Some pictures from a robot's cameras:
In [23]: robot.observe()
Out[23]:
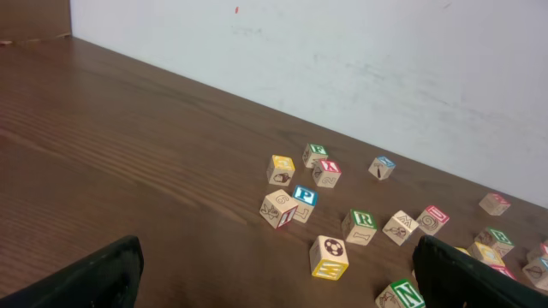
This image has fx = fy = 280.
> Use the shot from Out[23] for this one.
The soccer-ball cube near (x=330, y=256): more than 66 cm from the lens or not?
no
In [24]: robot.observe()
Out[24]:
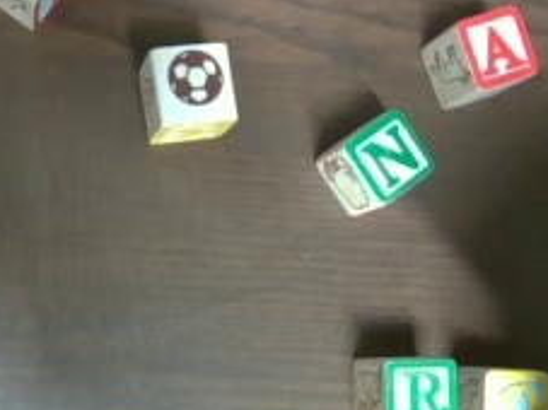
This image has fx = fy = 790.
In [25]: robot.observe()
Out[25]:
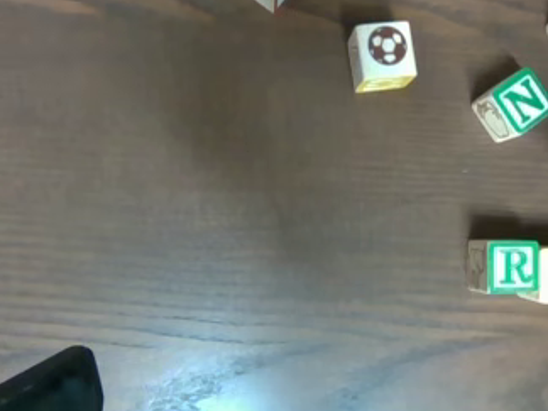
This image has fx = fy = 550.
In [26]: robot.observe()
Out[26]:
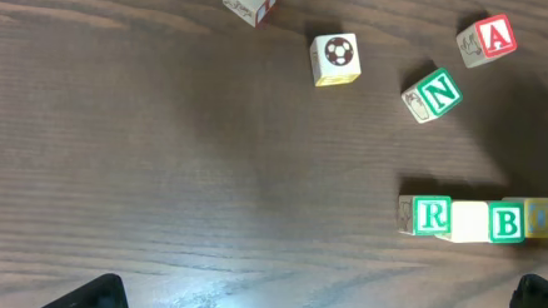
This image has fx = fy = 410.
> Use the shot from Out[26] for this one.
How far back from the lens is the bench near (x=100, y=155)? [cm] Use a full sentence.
The scene depth at the bench near (x=100, y=155) is 30.7 cm.
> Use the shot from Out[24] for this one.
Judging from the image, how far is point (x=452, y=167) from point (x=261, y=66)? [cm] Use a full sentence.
Between point (x=452, y=167) and point (x=261, y=66), the distance is 9.6 cm.
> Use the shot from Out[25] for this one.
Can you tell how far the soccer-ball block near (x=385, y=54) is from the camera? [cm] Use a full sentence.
The range from the camera to the soccer-ball block near (x=385, y=54) is 28.6 cm.
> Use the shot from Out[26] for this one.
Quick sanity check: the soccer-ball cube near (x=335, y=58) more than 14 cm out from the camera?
yes
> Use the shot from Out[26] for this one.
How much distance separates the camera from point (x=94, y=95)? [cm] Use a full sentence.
The camera's distance to point (x=94, y=95) comes out to 31.0 cm.
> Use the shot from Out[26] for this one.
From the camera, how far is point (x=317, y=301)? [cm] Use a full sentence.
Point (x=317, y=301) appears at a camera distance of 30.8 cm.
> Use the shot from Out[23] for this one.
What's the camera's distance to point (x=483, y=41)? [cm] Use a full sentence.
The camera sees point (x=483, y=41) at a depth of 49.7 cm.
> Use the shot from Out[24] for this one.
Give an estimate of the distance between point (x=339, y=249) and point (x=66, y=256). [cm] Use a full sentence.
Measured point to point, point (x=339, y=249) and point (x=66, y=256) are 11.5 cm apart.
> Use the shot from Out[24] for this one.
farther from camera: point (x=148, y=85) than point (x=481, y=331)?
no
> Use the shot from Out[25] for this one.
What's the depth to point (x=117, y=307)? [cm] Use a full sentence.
Along the camera's viewing axis, point (x=117, y=307) is 31.0 cm out.
